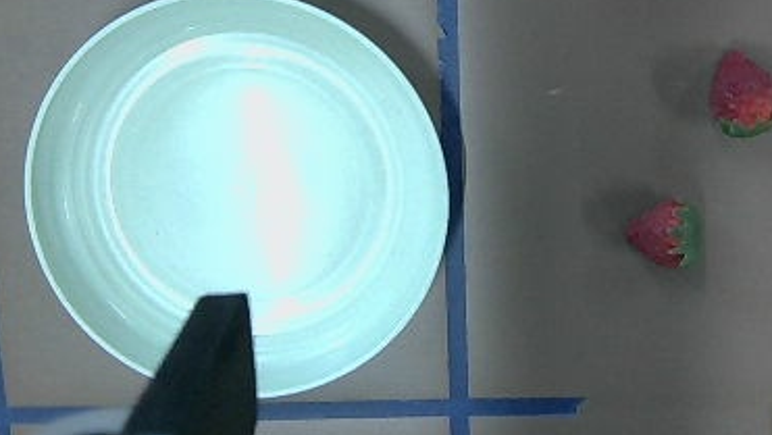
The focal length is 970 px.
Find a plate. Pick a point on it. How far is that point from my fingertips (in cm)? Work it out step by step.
Where the fingertips would meet: pixel (542, 317), depth ≈ 15.9 cm
Plate: pixel (232, 142), depth ≈ 46.3 cm
Forward = object depth - fingertip depth = 46.3 - 15.9 = 30.4 cm
Right of the fingertips ≈ -12.6 cm
Down from the fingertips ≈ -1.0 cm
Total distance = sqrt(forward^2 + right^2 + down^2) = sqrt(30.4^2 + (-12.6)^2 + (-1.0)^2) = 32.9 cm
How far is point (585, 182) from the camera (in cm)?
47.0
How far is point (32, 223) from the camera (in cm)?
45.6
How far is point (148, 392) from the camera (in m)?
0.12
